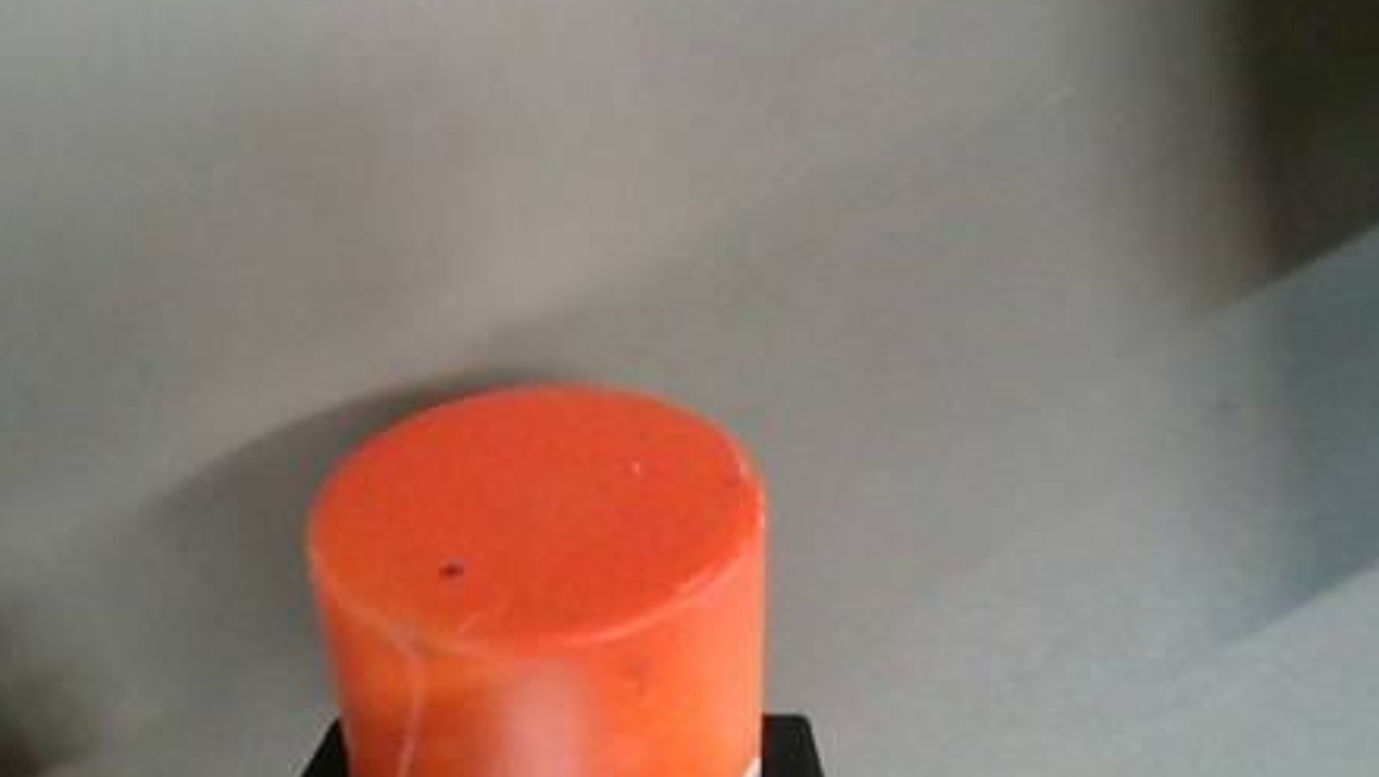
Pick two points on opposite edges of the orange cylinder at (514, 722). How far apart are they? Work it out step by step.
True size ≈ 4.3 cm
Edge pixels: (343, 722), (760, 722)
Size in the image = 760 − 343 = 417 px
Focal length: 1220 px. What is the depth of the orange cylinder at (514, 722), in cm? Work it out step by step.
Depth = focal length × true size / size in the image = 1220 × 4.3 / 417 = 12.6 cm
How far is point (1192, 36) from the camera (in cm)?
17.7
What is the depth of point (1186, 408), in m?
0.202
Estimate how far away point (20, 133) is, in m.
0.137
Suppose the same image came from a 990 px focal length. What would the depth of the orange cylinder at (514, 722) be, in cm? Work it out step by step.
Depth = focal length × true size / size in the image = 990 × 4.3 / 417 = 10.2 cm
